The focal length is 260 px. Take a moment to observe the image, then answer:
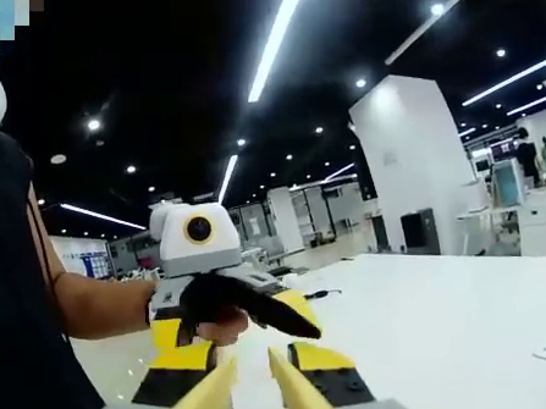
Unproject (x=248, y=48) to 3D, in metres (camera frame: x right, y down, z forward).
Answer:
(-0.208, -1.553, 2.196)

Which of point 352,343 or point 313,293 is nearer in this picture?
point 352,343

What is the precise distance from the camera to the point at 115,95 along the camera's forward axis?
220.1cm

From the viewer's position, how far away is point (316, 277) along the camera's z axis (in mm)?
1580

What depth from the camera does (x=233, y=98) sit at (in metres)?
2.94

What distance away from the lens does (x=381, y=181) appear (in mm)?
3325

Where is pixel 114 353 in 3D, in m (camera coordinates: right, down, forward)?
(-2.308, 2.134, 2.757)

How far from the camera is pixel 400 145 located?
2.87 metres

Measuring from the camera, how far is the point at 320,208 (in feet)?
18.63

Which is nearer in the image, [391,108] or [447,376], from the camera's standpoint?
[447,376]

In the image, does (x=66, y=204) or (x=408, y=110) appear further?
(x=66, y=204)

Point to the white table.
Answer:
(478, 327)

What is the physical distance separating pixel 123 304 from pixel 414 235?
2961mm

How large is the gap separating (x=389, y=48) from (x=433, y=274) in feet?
8.81

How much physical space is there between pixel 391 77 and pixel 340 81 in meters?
0.68

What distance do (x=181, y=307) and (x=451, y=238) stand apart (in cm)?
313.2

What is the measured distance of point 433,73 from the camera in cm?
293.6

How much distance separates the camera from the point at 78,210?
4.02 m
